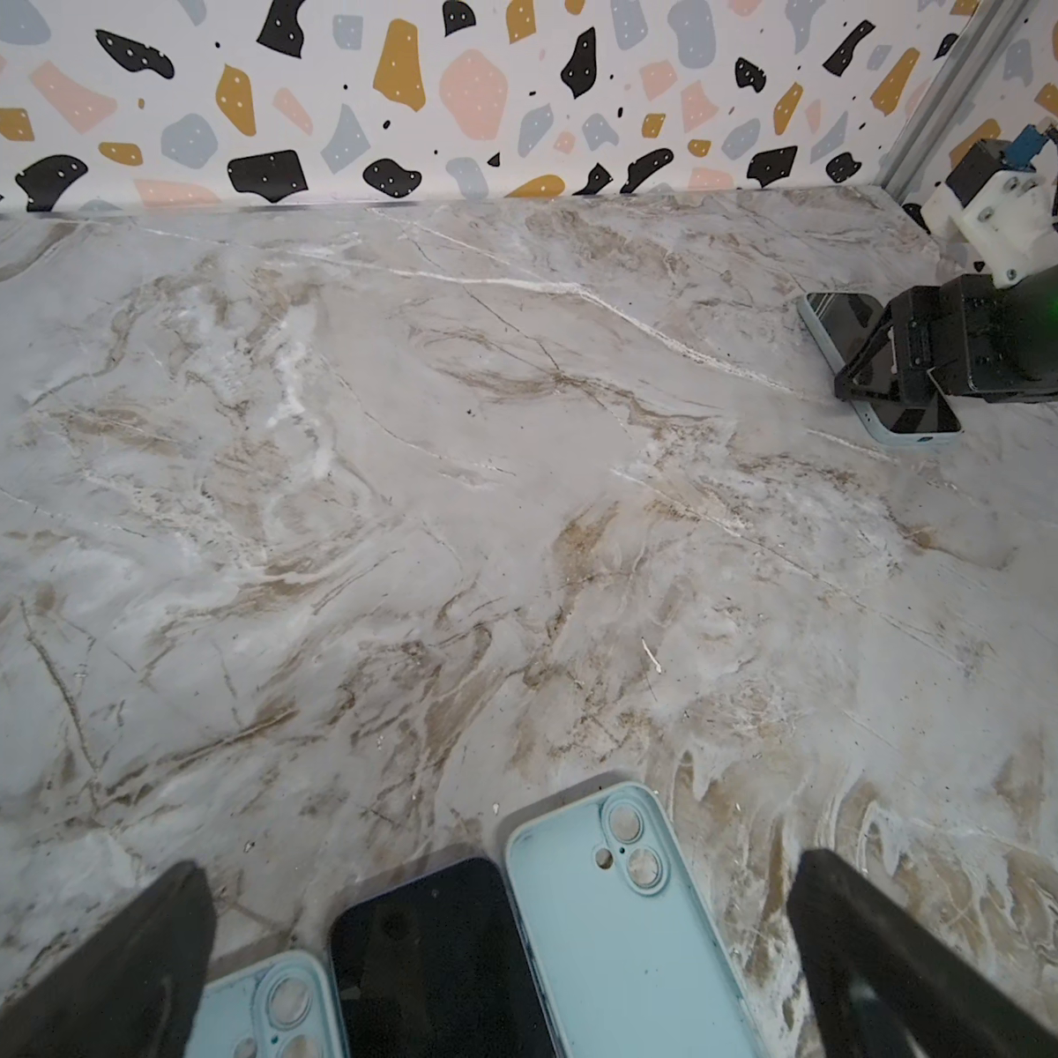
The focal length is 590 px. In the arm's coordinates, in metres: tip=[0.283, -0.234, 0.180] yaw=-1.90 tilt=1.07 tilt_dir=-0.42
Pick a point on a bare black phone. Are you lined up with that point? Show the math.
Bare black phone: at (434, 962)
Where the gripper would land, going straight down: (422, 955)
Gap right in the picture ≈ 0.005 m
Gap up in the picture ≈ -0.002 m
Picture right, in the arm's axes = (cos(yaw), sin(yaw)) = (cos(-1.90), sin(-1.90)) = (-0.323, -0.946)
Picture up, in the arm's axes = (-sin(yaw), cos(yaw)) = (0.946, -0.323)
Move = gap right · picture right + gap up · picture up = 0.005 · (-0.323, -0.946) + (-0.002) · (0.946, -0.323) = (-0.004, -0.004) m
Goal = tip + move = (0.283, -0.234) + (-0.004, -0.004) = (0.279, -0.238) m
Length of the move = √((-0.004)² + (-0.004)²) = 0.006 m
Lined up (within 0.02 m)? 0.006 < 0.02, so yes
